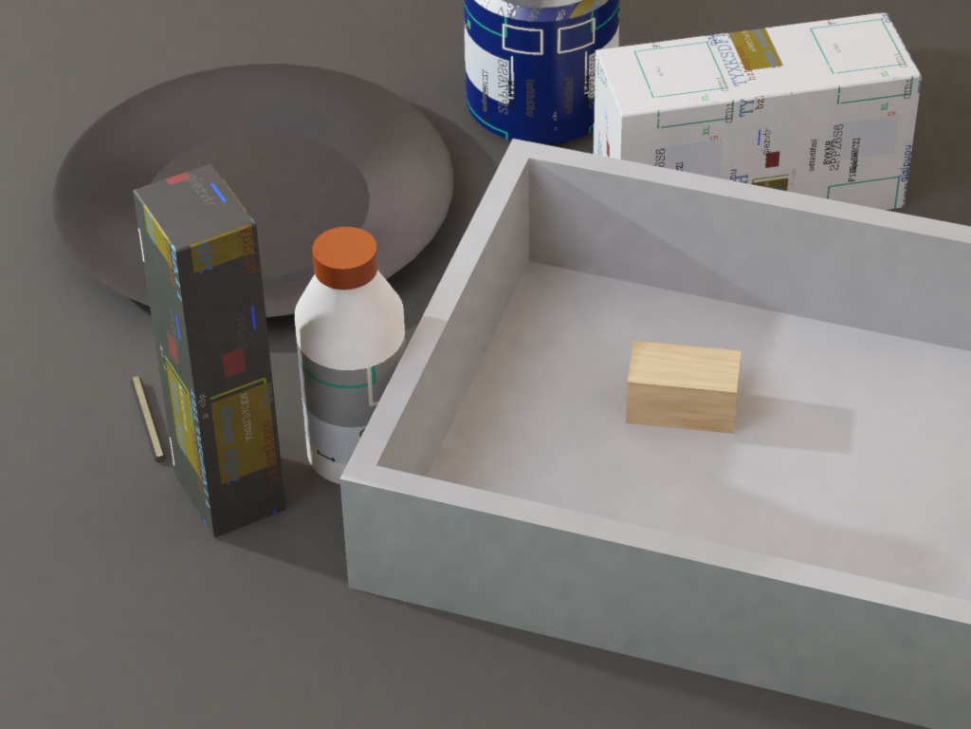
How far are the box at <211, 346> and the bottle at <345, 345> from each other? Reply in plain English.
Around 71 millimeters.
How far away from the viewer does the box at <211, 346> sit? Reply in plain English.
I'd say 1096 millimeters.
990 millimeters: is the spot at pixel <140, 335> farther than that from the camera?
yep
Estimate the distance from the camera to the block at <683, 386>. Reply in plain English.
Roughly 1203 millimeters.
